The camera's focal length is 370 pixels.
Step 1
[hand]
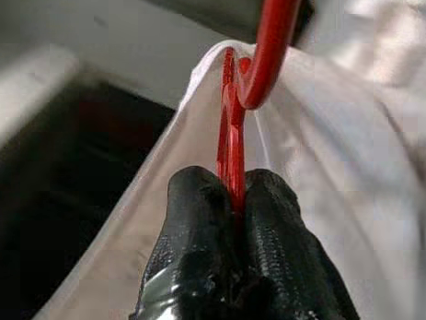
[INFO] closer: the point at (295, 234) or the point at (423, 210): The point at (295, 234)
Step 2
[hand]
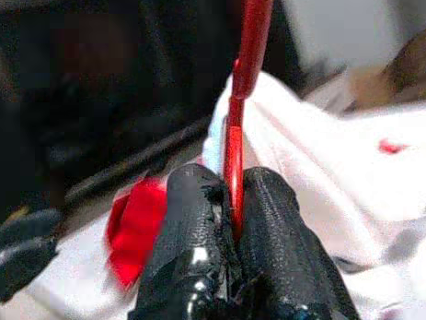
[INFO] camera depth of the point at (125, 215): 49.9 centimetres
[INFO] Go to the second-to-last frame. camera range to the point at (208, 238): 6.5 centimetres
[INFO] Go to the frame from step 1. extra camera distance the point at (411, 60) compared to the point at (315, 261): 21.7 centimetres
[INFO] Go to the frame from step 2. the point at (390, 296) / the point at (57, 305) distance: 40.8 centimetres
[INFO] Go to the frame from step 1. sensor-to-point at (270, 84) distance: 6.7 centimetres
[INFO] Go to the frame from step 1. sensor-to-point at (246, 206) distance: 8.0 centimetres
